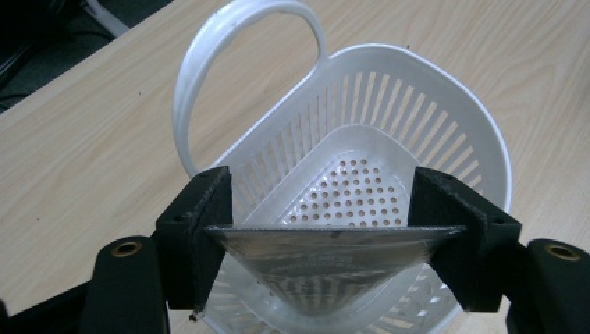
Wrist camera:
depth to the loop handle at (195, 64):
3.9 inches
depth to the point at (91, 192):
9.9 inches
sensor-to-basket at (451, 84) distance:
6.0 inches
